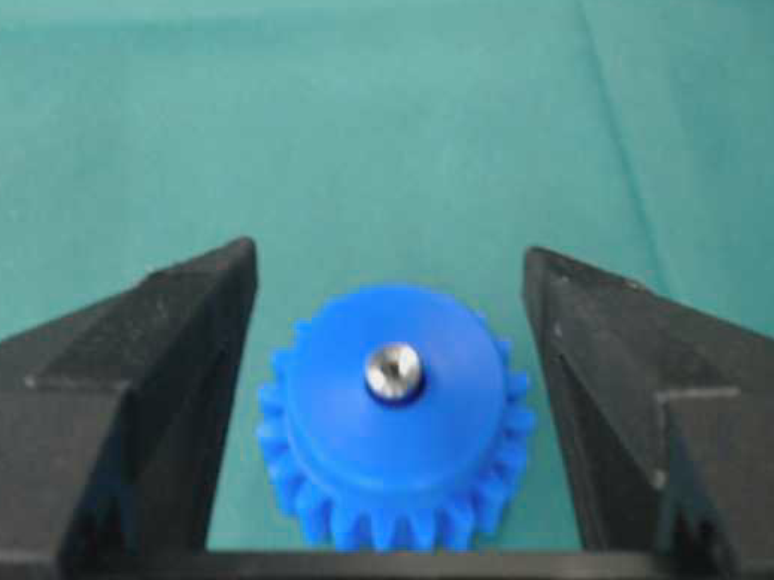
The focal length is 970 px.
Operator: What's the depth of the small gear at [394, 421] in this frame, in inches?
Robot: About 8.2 in
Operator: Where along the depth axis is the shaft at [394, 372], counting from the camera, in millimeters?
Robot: About 210 mm
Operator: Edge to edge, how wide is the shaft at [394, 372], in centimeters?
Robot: About 1.2 cm
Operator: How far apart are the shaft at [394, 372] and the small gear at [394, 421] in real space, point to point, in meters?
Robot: About 0.010 m
